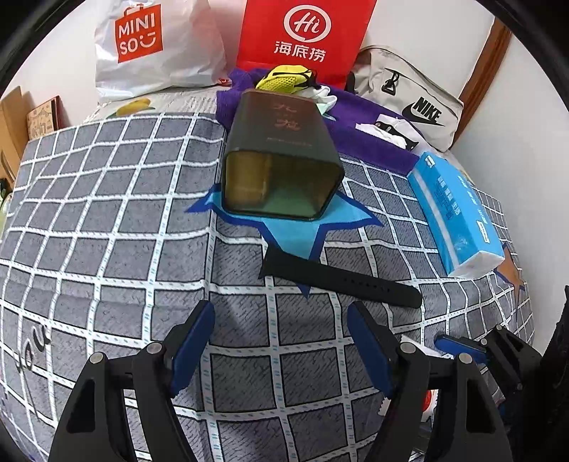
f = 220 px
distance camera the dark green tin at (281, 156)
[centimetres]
It's about 12 cm away.
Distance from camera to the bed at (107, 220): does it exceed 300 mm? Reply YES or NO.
NO
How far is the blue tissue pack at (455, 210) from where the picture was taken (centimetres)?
Maybe 18 cm.
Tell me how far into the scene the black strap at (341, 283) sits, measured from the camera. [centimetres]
Somewhere near 15 cm.
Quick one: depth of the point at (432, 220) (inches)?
It's 8 in away.
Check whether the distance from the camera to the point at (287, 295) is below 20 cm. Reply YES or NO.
YES
